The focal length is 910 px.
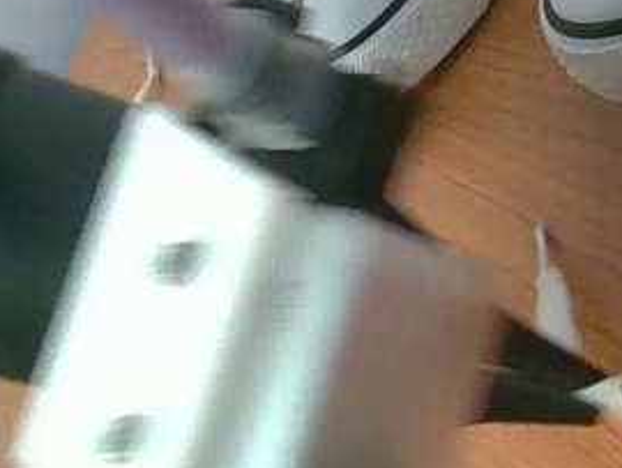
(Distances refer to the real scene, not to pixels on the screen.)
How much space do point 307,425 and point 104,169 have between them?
0.08 metres

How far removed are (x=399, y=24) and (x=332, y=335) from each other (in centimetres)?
22.5

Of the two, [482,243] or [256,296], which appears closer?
[256,296]

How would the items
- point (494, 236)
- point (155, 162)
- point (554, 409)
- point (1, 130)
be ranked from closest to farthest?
point (155, 162) → point (1, 130) → point (554, 409) → point (494, 236)

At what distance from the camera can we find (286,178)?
0.09 metres

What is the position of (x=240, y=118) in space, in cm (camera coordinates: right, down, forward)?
(-0.7, -1.2, 9.7)

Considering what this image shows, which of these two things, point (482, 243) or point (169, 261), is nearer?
point (169, 261)

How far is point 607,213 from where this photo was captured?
0.780 ft

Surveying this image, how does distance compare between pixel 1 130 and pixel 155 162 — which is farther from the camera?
pixel 1 130

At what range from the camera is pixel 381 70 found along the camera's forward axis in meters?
0.30

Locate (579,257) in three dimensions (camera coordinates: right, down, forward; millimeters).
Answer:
(73, 6, 240)

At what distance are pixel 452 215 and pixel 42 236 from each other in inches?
6.28

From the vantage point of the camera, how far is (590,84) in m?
0.22

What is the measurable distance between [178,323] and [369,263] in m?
0.02

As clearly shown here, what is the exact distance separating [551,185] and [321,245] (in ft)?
0.60

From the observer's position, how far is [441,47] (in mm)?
307

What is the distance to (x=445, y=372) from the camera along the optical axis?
103 millimetres

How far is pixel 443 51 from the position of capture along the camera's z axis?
1.011 feet

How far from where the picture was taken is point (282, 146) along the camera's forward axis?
9.6 cm

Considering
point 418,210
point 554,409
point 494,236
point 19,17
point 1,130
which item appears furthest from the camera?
point 19,17

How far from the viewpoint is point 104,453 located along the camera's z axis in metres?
0.10

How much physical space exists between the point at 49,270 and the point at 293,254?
7.8 centimetres

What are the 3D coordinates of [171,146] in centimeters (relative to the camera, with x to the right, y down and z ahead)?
(-1.6, -1.0, 10.9)
